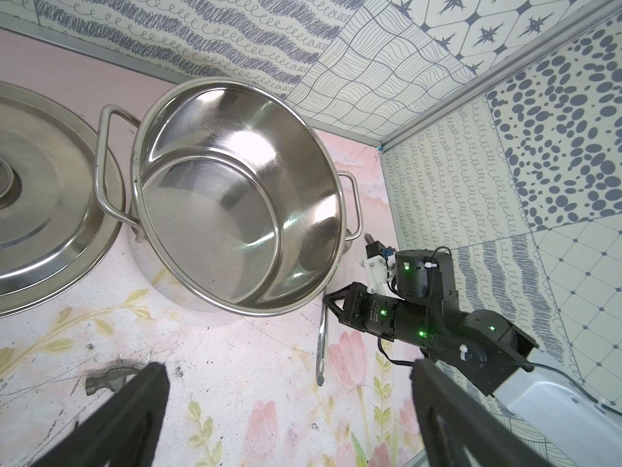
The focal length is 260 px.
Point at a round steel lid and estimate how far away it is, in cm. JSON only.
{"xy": [18, 230], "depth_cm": 29.0}
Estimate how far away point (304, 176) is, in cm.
41.7
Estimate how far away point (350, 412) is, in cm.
49.0
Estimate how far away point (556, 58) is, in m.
0.522
